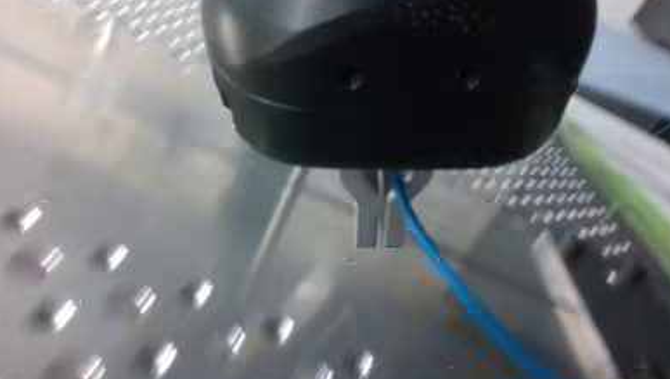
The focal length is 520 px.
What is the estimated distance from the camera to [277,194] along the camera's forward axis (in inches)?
6.60

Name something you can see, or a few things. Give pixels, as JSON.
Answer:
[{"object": "blue cable", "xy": [454, 284]}]

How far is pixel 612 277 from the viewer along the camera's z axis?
0.215 meters

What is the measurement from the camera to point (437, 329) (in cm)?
14.1

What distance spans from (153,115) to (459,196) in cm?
13.2

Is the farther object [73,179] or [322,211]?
[322,211]

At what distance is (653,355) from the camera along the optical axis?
6.72 inches

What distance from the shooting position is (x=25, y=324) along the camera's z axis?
3.61 inches

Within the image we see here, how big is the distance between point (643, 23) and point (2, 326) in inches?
61.70

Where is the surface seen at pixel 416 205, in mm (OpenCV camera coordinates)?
(32, 6, 208)

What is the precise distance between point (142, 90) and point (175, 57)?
0.047 m

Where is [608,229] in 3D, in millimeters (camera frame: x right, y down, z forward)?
(149, 22, 285)

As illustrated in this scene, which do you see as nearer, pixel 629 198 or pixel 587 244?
pixel 587 244

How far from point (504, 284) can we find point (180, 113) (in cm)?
12.8

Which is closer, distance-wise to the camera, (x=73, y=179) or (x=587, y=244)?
(x=73, y=179)

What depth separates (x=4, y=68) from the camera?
0.537 feet

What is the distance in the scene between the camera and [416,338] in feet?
0.440

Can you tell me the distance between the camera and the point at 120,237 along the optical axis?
0.120 metres
